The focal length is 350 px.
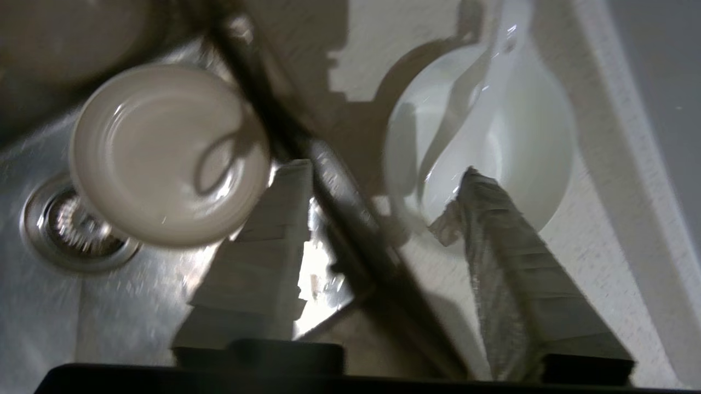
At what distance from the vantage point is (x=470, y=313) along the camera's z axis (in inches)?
9.81

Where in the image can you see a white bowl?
(514, 126)

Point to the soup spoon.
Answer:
(465, 142)

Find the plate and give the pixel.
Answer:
(165, 154)
